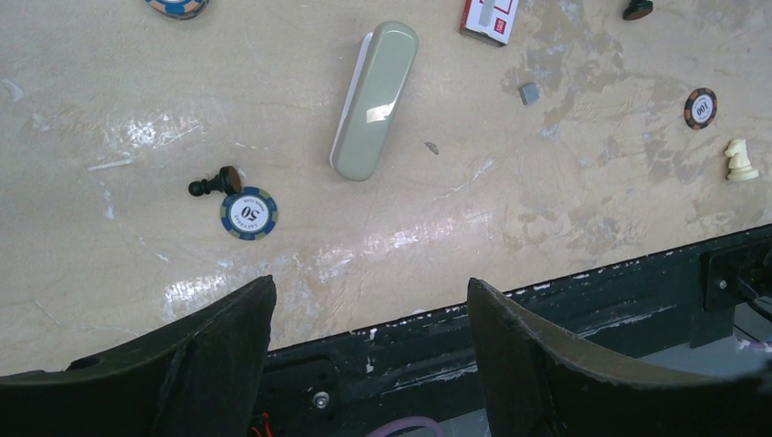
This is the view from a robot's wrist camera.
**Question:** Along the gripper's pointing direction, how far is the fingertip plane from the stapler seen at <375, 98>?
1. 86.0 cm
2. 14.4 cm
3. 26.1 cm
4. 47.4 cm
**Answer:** 2

